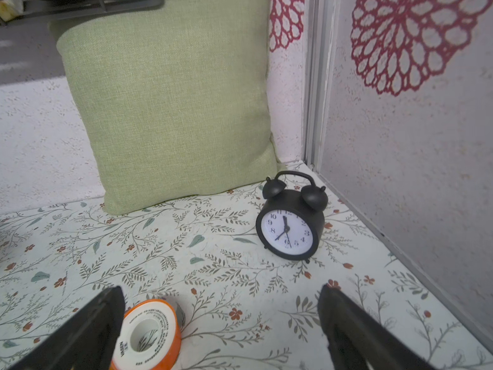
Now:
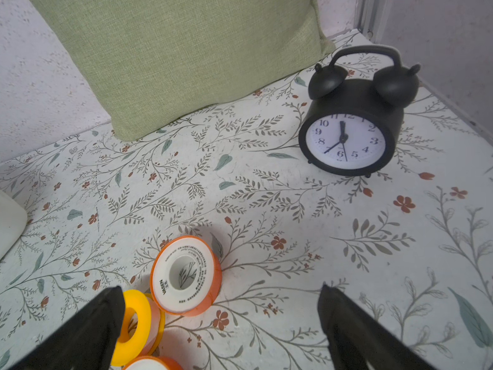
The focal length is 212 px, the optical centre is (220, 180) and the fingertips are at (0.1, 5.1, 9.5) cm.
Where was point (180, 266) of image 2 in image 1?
[142, 332]
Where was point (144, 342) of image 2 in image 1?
out of view
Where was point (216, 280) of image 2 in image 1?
[175, 347]
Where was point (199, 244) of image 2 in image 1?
[165, 308]
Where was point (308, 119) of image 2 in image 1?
[261, 212]
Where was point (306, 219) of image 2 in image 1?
[260, 294]
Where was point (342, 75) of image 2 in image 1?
[283, 186]
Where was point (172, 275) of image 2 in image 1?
[132, 339]
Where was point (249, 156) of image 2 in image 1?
[218, 238]
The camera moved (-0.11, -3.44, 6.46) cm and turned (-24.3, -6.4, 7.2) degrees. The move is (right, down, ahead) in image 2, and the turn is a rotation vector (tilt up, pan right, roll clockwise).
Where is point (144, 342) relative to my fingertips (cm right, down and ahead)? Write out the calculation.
In image 1: out of view, so can't triangulate
Depth by eye ≈ 19.5 cm
Right of the camera ≈ -7.0 cm
Down from the camera ≈ 13.9 cm
Offset = (right, down, depth) − fingertips = (-7.0, 13.9, 19.5) − (0.1, 5.1, 9.5) = (-7.1, 8.8, 10.0) cm
Is that point where the fingertips would close? no
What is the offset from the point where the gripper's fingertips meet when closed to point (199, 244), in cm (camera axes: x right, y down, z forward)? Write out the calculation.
In image 1: (165, 308)
Lens distortion: small, but non-square pixels can throw off triangulation
Depth by eye ≈ 23.0 cm
Right of the camera ≈ -2.3 cm
Down from the camera ≈ 6.5 cm
Offset = (right, down, depth) − fingertips = (-2.3, 6.5, 23.0) − (0.1, 5.1, 9.5) = (-2.4, 1.4, 13.5) cm
Is that point where the fingertips would close? no
